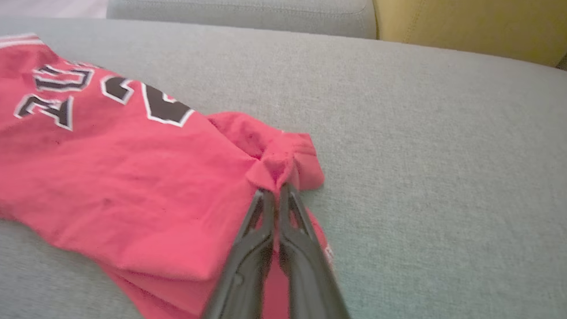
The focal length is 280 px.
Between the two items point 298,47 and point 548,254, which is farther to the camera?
point 298,47

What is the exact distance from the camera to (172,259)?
14.1 centimetres

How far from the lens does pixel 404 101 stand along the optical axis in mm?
280

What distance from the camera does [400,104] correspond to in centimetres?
27.7

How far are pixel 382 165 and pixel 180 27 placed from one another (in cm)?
32.0

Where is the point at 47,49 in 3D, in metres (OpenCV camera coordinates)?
(-0.223, -0.105, 0.259)

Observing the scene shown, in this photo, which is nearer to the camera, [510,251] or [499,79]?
[510,251]

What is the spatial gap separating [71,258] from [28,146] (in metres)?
0.087

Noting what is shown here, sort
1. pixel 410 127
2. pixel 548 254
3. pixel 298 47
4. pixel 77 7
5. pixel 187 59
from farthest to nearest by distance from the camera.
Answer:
pixel 77 7 → pixel 298 47 → pixel 187 59 → pixel 410 127 → pixel 548 254

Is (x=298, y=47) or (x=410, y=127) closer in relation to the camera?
(x=410, y=127)

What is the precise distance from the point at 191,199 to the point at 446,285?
0.161 meters

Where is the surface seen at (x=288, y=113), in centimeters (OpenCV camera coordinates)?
(0.5, -4.1, 25.6)

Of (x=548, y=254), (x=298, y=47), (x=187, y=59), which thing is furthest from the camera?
(x=298, y=47)

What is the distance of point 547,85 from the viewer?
1.113ft

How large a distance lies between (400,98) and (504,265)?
0.165 metres

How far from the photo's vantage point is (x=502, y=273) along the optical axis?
0.578 feet

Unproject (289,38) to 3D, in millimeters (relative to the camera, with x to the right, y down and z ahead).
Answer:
(8, -156, 375)

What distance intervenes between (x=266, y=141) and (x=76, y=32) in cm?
35.6

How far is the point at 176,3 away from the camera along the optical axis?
546 mm

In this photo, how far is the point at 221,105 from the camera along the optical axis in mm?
258

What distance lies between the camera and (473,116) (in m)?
0.274

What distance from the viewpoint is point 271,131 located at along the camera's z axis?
0.187m

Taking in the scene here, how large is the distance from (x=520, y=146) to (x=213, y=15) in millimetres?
522
